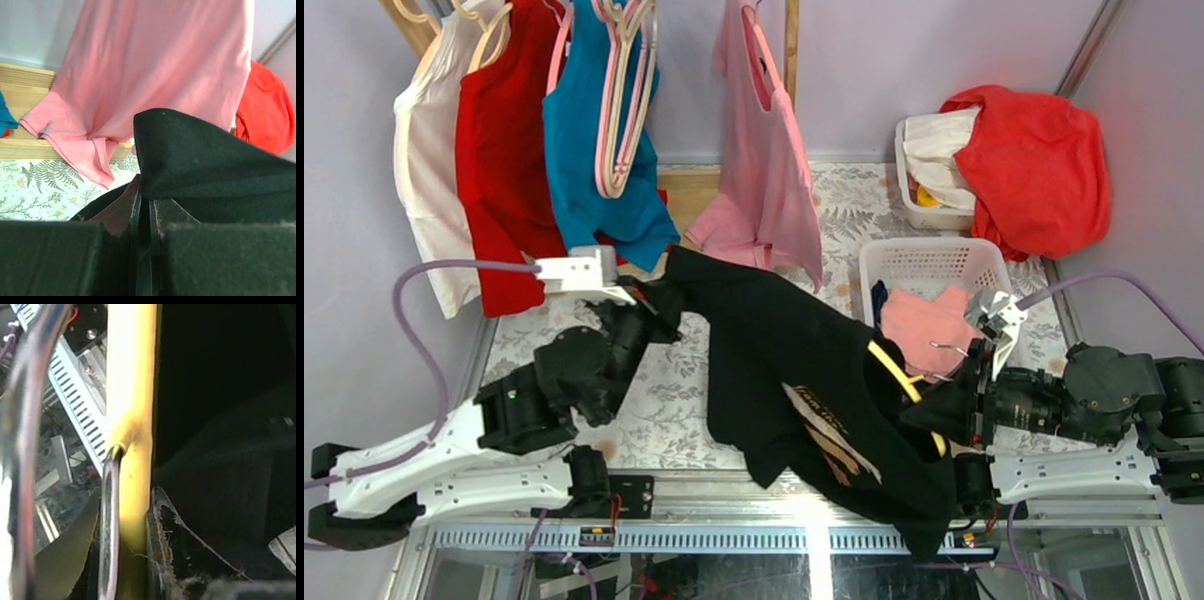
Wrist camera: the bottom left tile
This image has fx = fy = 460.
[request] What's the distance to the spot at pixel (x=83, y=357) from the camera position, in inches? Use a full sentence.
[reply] The spot at pixel (x=83, y=357) has a depth from the camera of 24.1 inches.
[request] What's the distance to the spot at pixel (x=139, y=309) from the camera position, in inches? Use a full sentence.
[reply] The spot at pixel (x=139, y=309) has a depth from the camera of 4.2 inches.
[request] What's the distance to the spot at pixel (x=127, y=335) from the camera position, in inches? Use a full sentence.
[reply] The spot at pixel (x=127, y=335) has a depth from the camera of 4.3 inches.
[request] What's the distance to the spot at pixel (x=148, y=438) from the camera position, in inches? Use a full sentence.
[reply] The spot at pixel (x=148, y=438) has a depth from the camera of 4.5 inches.
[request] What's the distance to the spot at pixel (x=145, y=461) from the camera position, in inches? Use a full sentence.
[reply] The spot at pixel (x=145, y=461) has a depth from the camera of 4.5 inches.
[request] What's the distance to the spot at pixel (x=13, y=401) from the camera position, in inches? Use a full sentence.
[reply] The spot at pixel (x=13, y=401) has a depth from the camera of 2.5 inches.
